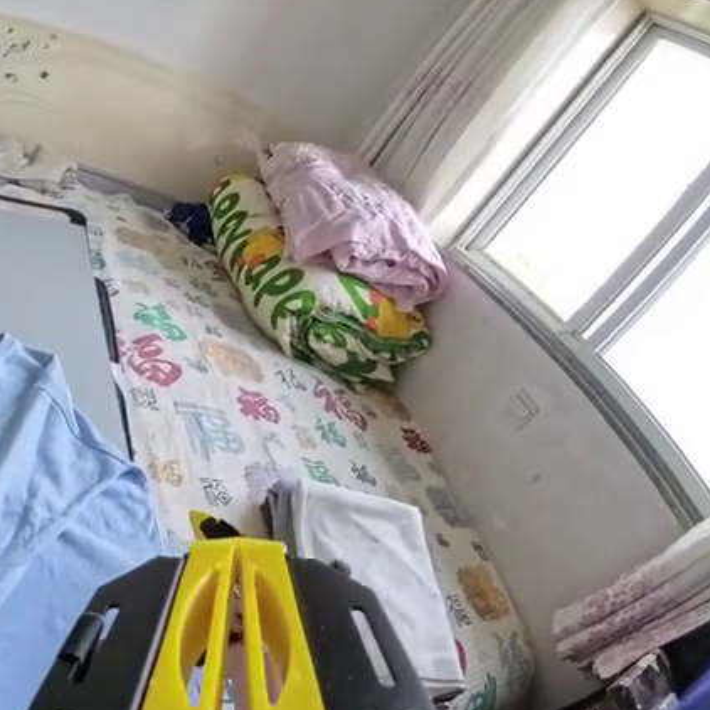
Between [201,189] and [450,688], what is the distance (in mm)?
3876

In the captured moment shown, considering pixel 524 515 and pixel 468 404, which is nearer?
pixel 524 515

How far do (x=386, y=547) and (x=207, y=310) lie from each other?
1664mm

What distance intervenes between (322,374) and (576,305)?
5.488ft

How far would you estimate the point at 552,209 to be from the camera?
10.946ft

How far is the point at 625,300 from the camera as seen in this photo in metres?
2.71

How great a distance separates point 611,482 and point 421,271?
1.54 metres

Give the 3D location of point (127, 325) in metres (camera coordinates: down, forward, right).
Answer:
(-0.166, 1.836, -0.915)

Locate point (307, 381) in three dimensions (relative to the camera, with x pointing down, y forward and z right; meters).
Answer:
(0.136, 2.561, -0.253)

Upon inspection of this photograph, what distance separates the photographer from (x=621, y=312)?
8.857 ft

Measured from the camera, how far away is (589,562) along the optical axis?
6.543 feet

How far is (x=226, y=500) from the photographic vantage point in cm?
135.2

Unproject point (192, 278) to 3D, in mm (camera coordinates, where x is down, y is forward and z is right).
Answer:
(-493, 2772, -930)

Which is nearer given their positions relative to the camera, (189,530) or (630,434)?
(189,530)

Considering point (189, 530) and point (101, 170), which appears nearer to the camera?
point (189, 530)

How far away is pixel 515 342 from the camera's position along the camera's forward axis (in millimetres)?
2711

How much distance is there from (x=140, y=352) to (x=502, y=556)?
79.02 inches

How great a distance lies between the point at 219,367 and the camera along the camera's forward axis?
2047 millimetres

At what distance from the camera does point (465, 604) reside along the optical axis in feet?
5.95

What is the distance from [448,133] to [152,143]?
7.025 ft

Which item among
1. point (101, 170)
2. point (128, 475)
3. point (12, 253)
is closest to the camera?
point (128, 475)

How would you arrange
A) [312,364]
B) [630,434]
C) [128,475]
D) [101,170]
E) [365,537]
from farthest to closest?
1. [101,170]
2. [312,364]
3. [630,434]
4. [365,537]
5. [128,475]

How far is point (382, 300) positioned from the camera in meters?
2.90
